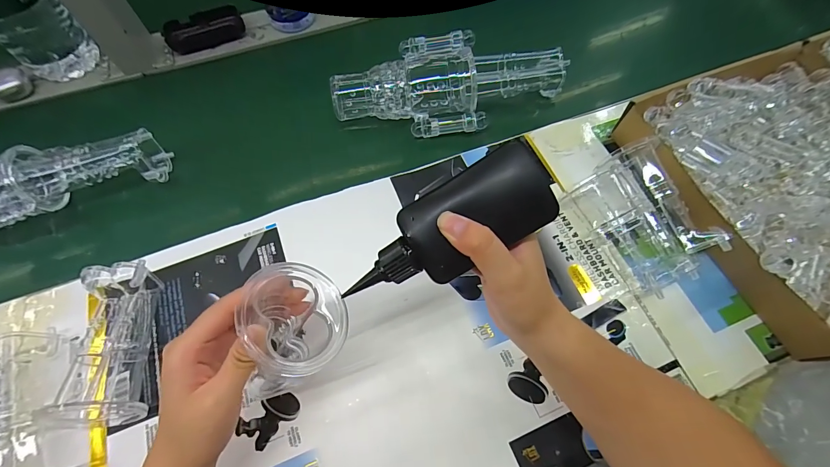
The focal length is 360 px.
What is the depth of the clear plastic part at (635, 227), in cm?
38.2
